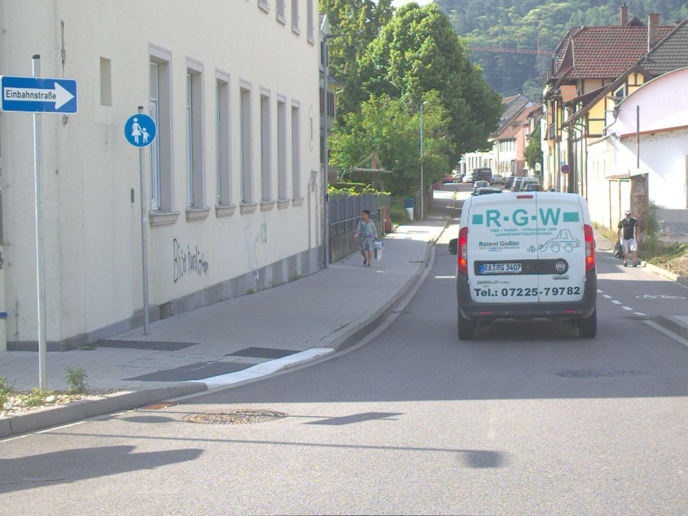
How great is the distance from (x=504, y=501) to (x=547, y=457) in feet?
4.64

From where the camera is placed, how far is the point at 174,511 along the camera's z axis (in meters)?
7.61

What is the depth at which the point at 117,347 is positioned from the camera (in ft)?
53.4

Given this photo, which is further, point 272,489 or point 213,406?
point 213,406

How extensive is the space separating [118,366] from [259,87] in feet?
46.1

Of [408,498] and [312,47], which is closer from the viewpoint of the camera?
[408,498]

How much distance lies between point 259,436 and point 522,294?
8033 millimetres

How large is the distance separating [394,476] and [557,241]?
942 centimetres

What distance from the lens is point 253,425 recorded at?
10889mm

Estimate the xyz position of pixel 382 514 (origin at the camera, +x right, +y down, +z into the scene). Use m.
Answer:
(0.20, 1.30, 7.52)

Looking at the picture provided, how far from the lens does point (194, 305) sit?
72.2 feet

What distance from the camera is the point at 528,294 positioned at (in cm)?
1765

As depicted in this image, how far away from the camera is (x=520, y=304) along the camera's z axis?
17.8 metres

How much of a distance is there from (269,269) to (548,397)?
1721cm

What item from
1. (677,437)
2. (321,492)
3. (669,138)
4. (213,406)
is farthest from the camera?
(669,138)

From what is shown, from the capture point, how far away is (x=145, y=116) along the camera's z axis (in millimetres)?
17984

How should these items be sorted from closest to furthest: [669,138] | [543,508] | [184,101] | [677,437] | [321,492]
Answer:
[543,508] → [321,492] → [677,437] → [184,101] → [669,138]

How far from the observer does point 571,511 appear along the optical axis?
753 cm

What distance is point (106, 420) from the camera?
11.4 meters

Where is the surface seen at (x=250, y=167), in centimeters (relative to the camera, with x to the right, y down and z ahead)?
(-170, -163, 2686)

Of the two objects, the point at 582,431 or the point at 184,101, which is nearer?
the point at 582,431

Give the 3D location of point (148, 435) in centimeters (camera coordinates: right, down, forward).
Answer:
(-137, 124, 1033)

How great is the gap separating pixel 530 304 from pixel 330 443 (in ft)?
26.9
